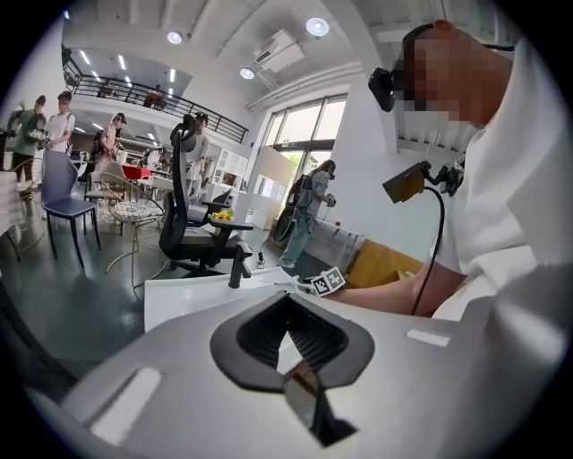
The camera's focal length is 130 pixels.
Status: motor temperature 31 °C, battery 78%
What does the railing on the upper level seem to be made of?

It seems to be made of dark metal.

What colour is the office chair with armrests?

Black

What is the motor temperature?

31 °C

Depth estimate for the spot near (237,266), please. No need to be exact.

0.4m

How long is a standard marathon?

About 42.2 km

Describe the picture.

A fisheye view past dark gripper jaws shows a bright, high-ceilinged room with chairs, several people standing around, and a person in a white top close by on the right.

